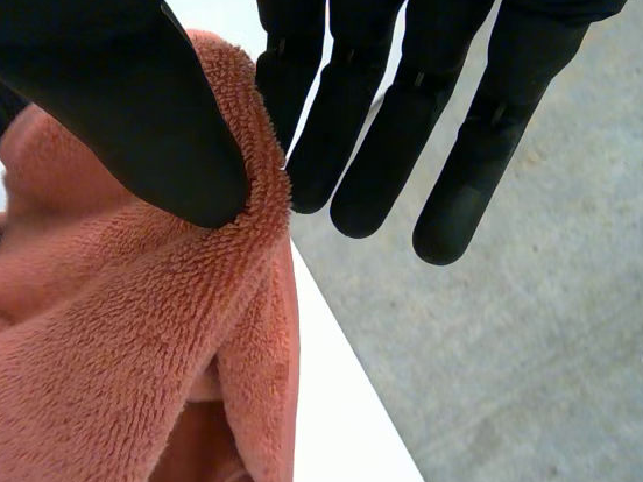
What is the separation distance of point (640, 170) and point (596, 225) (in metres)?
0.09

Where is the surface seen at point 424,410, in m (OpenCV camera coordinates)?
(0.150, 0.247, 0.670)

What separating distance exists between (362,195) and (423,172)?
70.6 centimetres

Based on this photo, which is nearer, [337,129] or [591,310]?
[337,129]

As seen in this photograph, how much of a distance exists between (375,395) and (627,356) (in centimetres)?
33.4

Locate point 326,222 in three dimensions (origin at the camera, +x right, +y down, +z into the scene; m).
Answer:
(0.010, -0.035, 0.900)

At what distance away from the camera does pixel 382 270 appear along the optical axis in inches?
31.13

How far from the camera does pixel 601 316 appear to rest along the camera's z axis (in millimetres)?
585

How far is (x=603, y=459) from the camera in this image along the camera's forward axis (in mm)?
534

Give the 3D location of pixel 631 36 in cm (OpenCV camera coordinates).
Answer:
(44.9, -29.6, 68.6)

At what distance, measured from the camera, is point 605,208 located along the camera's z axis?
626 millimetres

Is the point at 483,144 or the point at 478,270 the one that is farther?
the point at 478,270

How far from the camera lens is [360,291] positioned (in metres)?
0.80

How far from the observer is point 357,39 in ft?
0.43

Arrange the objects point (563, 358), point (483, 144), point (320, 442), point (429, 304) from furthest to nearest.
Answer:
point (429, 304) → point (563, 358) → point (320, 442) → point (483, 144)

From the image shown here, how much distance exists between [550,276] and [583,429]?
0.638 feet

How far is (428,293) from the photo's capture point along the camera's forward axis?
2.389 ft

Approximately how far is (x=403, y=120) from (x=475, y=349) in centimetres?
58.9

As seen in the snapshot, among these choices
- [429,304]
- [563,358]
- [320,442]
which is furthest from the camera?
[429,304]

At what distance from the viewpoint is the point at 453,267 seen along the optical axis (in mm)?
720

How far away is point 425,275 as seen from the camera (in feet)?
2.44

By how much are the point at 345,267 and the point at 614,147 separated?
0.44 meters

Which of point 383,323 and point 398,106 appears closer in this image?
point 398,106
